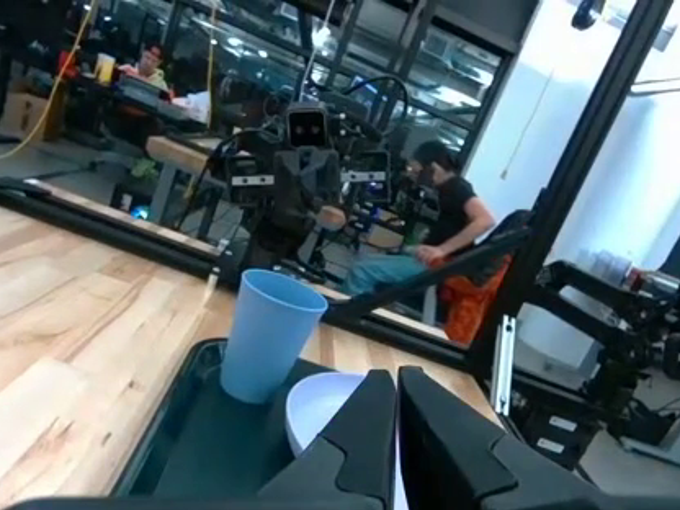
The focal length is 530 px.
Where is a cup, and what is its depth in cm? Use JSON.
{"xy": [272, 334], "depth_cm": 46.3}
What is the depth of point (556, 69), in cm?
435.6
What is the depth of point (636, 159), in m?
3.89
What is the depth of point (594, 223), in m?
4.05
